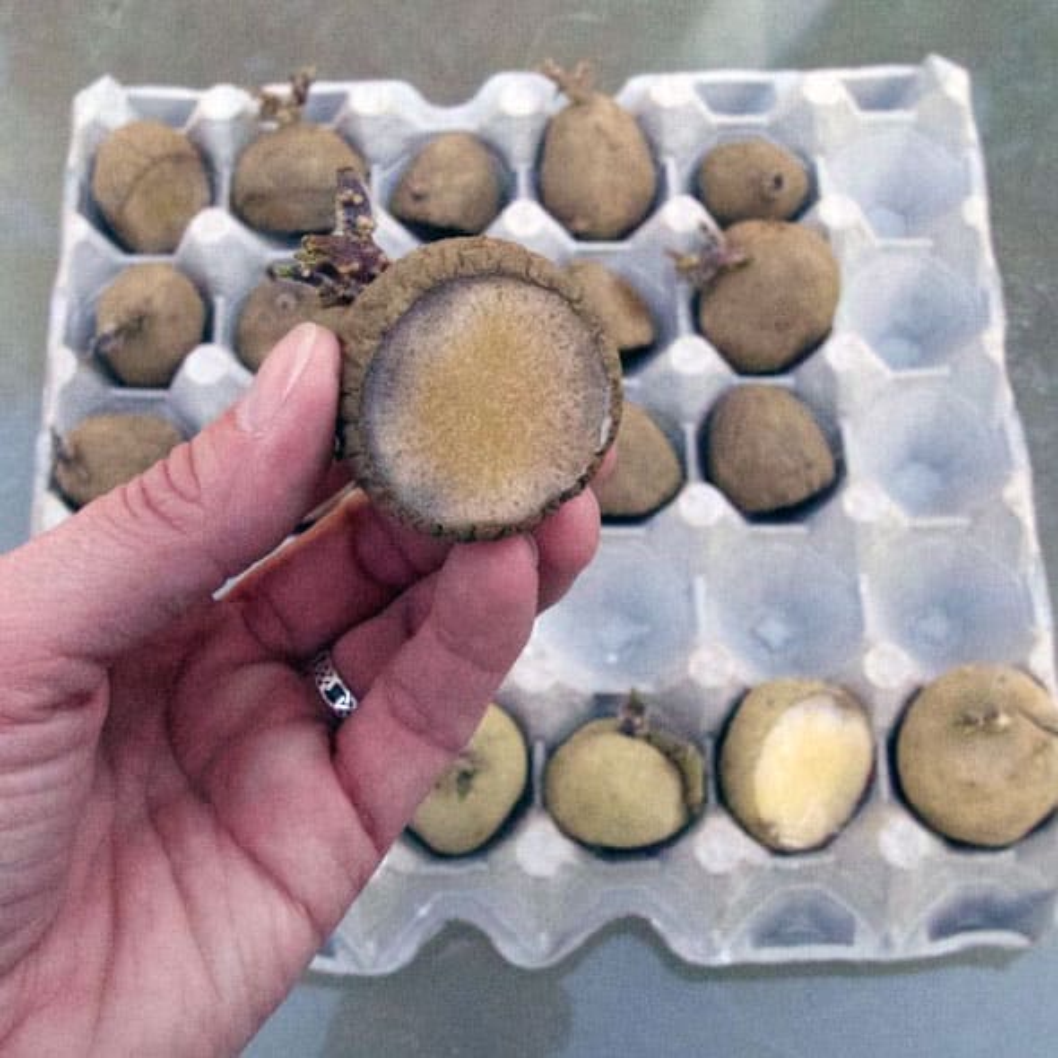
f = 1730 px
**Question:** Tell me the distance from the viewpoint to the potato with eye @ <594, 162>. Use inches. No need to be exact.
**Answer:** 18in.

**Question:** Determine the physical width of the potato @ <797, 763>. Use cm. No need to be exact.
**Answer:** 4cm.

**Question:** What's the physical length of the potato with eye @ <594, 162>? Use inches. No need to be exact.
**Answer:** 2in.

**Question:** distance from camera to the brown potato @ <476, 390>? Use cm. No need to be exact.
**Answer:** 28cm.

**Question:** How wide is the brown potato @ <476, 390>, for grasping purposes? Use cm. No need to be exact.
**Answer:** 5cm.

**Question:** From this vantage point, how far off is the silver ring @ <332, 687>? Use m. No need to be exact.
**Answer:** 0.36m.

